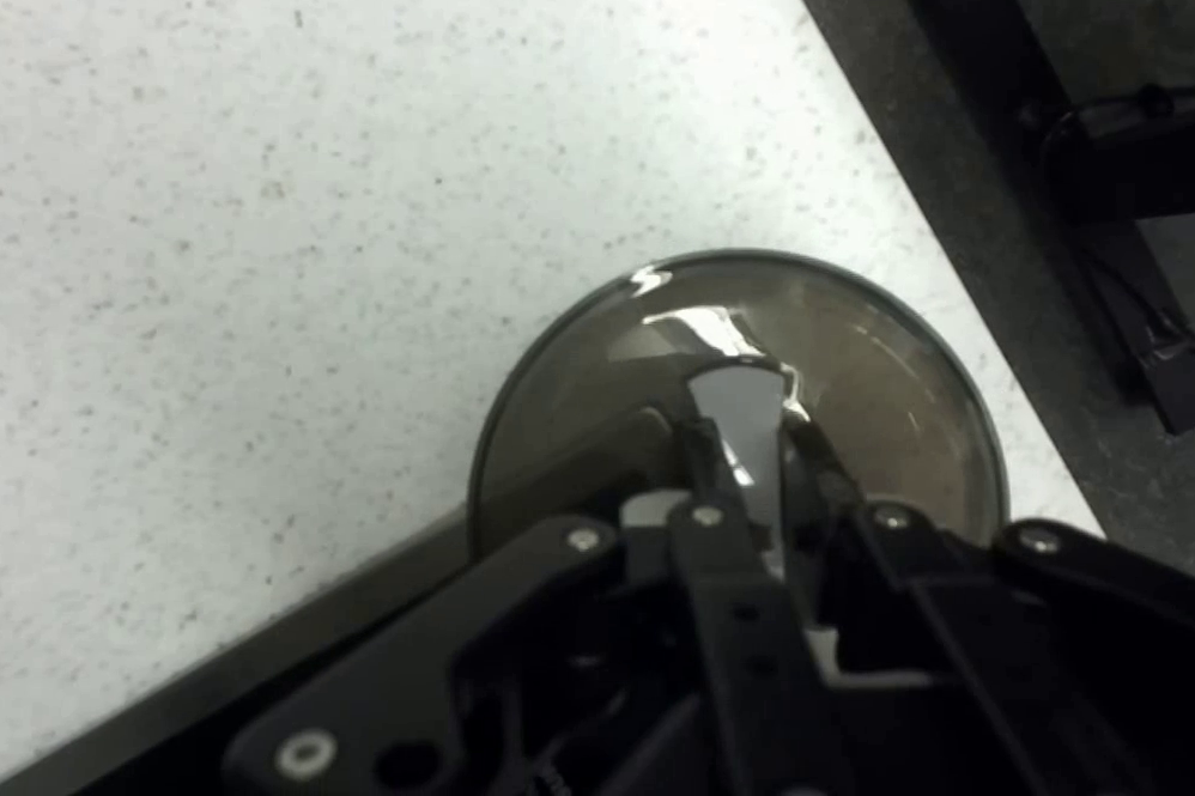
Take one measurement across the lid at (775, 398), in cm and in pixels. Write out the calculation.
Physical size ≈ 9.6 cm
Edges: (495, 403), (978, 395)
Size in the image = √((978 - 495)² + (403 - 395)²) = 483 px
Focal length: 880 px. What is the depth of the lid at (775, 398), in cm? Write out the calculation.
Distance = focal length · physical size / size in the image = 880 · 9.6 / 483 = 17.5 cm
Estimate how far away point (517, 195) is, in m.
0.186
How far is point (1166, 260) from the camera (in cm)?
101.4
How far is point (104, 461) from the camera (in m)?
0.195
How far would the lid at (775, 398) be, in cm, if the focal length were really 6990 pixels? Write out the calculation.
Distance = focal length · physical size / size in the image = 6990 · 9.6 / 483 = 138.9 cm
